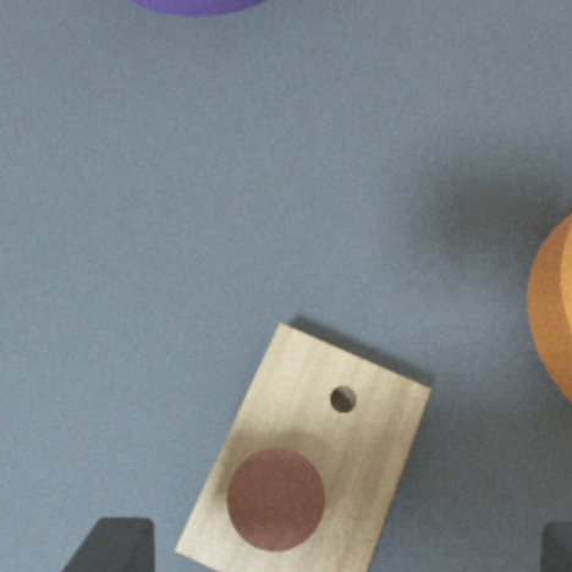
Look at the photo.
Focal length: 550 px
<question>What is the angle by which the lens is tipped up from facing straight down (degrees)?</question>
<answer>18</answer>
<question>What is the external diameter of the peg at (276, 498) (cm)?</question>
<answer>2.6</answer>
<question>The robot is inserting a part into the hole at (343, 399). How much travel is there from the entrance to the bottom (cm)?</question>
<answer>1.4</answer>
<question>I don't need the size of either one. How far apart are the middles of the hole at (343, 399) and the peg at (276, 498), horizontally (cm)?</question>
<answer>3.5</answer>
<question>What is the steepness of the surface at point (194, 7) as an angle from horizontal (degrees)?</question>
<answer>90</answer>
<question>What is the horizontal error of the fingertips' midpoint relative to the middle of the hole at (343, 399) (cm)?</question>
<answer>3.9</answer>
